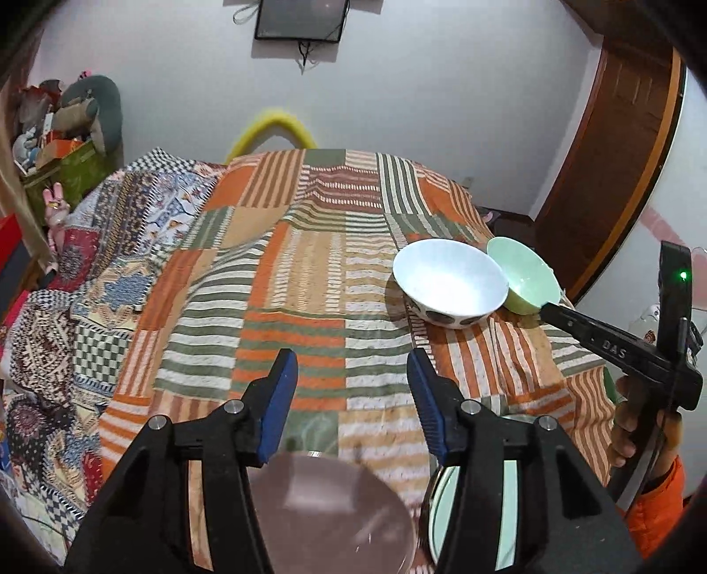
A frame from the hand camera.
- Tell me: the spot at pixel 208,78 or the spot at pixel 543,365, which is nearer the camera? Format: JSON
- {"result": "spot at pixel 543,365"}
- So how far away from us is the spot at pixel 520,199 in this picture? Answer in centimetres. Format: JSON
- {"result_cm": 193.0}
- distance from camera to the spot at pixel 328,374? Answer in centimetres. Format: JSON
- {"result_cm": 27.0}
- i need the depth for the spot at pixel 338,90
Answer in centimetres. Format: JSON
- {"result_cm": 112.9}
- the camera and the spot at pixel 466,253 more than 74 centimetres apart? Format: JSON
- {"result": false}
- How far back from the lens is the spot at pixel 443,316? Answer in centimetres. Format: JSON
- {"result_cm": 26.8}
